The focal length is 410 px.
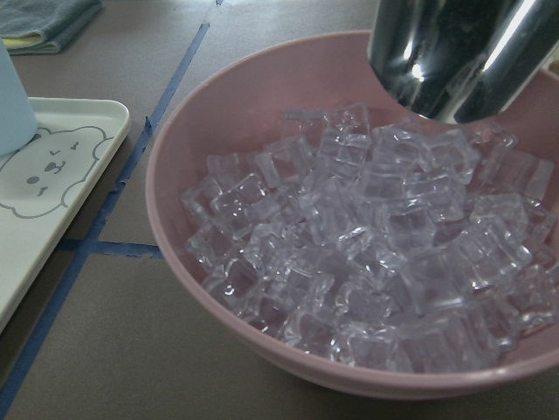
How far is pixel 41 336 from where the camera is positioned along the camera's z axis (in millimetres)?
228

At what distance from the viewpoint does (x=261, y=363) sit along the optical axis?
0.210 meters

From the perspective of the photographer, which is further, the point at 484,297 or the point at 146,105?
the point at 146,105

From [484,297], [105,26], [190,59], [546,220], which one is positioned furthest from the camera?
[105,26]

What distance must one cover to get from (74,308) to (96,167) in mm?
111

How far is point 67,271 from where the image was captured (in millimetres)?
256

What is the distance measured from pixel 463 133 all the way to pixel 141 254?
0.210 metres

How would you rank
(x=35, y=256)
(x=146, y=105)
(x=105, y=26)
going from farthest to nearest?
1. (x=105, y=26)
2. (x=146, y=105)
3. (x=35, y=256)

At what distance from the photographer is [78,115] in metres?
0.365

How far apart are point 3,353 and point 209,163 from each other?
0.509 ft

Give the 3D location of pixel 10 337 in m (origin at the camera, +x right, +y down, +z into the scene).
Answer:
(-0.153, 0.071, 0.229)

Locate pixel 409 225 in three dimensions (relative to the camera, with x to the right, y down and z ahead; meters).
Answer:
(0.061, 0.006, 0.193)

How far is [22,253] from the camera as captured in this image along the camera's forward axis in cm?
26.6

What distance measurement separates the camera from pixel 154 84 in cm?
39.7

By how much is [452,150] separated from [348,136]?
0.057 metres

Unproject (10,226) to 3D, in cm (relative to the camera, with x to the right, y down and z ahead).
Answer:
(-18.9, 1.0, 28.3)

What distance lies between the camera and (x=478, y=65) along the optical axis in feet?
0.508

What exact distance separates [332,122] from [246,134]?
52mm

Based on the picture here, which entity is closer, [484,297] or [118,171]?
[484,297]

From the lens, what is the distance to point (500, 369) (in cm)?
11.0

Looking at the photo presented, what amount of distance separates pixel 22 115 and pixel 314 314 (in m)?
0.306

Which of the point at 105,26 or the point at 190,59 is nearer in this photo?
the point at 190,59

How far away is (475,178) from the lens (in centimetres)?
22.3
